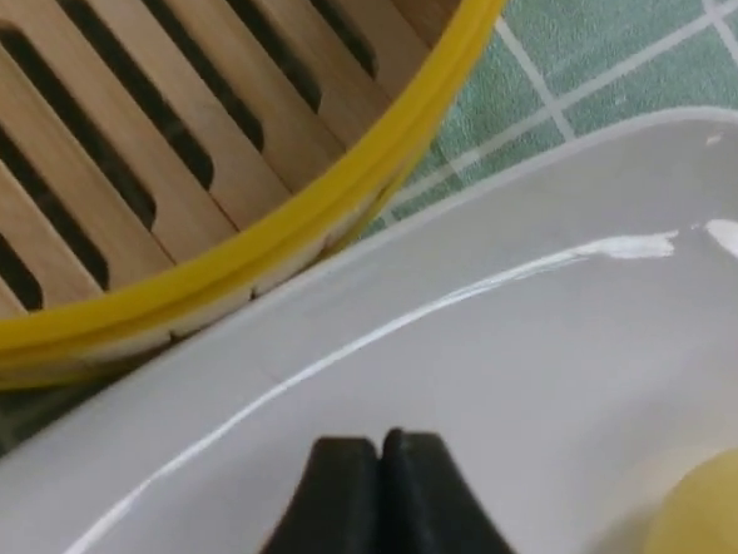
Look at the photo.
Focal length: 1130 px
Prompt: Can you tell how far the large glossy white square plate @ x=520, y=361 is from the camera?
Response: Approximately 251 mm.

Prompt: distance from camera to the point at x=4, y=206?
Response: It's roughly 217 mm from the lens.

Prompt: So how far away from us is the point at x=545, y=327 in this picture?
Response: I'd say 254 mm.

Prompt: Depth of the point at x=336, y=178 from the viewer?
Response: It's 190 mm away.

Prompt: How far would I have to move to get from the large glossy white square plate @ x=520, y=361 to the point at x=20, y=367 in a straight line?
Response: I get 111 mm.

Prompt: What distance is the point at x=20, y=367 from the camera at?
Response: 188 mm from the camera.

Prompt: Based on this photo, what's the distance between the point at x=4, y=206 and the point at x=18, y=18?
Response: Looks like 40 mm.

Prompt: Depth of the point at x=574, y=430 from the viewer?
Response: 252 mm.

